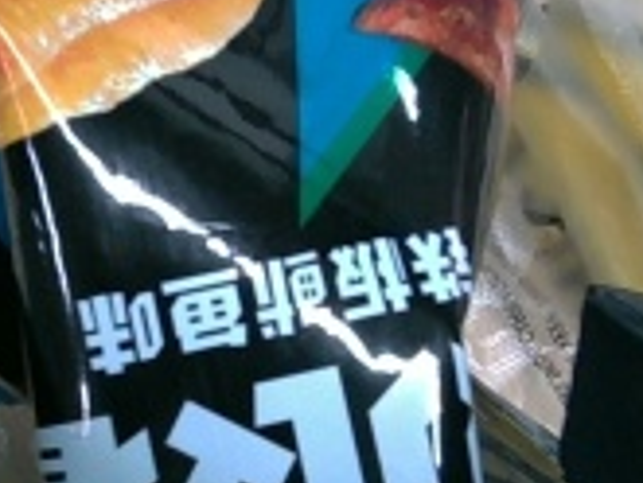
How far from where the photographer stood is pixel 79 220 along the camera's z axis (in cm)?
6.9

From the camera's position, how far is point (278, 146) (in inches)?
2.98

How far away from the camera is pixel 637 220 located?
191mm

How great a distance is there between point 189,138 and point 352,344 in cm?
2.3

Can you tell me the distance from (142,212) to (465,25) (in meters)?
0.041

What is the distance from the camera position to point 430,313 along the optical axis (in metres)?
0.074

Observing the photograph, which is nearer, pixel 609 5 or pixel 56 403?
pixel 56 403

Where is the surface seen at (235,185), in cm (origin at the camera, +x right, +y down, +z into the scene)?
(-0.8, -0.5, 7.3)

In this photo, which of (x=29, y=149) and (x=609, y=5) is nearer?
(x=29, y=149)

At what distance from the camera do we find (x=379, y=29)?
0.278 feet

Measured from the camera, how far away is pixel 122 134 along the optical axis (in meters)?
0.072

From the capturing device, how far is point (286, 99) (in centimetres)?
7.8

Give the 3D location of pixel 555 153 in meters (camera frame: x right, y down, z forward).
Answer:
(0.049, -0.018, 0.193)

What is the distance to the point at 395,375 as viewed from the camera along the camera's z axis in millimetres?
72

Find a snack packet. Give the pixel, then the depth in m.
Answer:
[231,294], 0.071 m

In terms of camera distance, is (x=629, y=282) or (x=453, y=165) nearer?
(x=453, y=165)

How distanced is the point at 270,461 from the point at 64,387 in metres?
0.018
